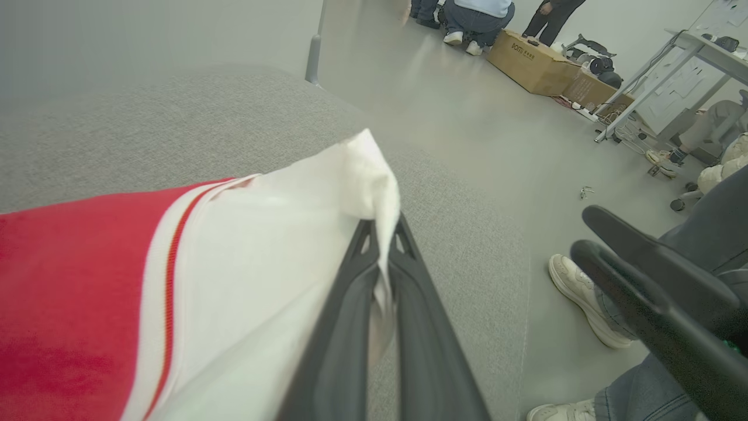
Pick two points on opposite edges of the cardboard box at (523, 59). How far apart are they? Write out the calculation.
Real span ~ 67.7 cm
Opposite edges: (495, 42), (566, 86)
Span in the image = sqrt((566 - 495)**2 + (86 - 42)**2) = 84 px
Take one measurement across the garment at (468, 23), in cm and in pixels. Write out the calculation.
Real span ~ 49.5 cm
Opposite edges: (447, 22), (506, 25)
Span in the image = sqrt((506 - 447)**2 + (25 - 22)**2) = 59 px
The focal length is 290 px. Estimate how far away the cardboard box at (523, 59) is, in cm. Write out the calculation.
Depth = focal length * real span / span in the image = 290 * 67.7 / 84 = 233.7 cm
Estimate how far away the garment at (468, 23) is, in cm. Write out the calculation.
Depth = focal length * real span / span in the image = 290 * 49.5 / 59 = 243.3 cm
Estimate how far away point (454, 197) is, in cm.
34.5
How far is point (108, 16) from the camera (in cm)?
46.2
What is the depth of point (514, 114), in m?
1.87
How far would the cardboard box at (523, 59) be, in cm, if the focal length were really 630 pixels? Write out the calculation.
Depth = focal length * real span / span in the image = 630 * 67.7 / 84 = 507.8 cm
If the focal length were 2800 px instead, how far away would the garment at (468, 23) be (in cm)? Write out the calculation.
Depth = focal length * real span / span in the image = 2800 * 49.5 / 59 = 2349.2 cm
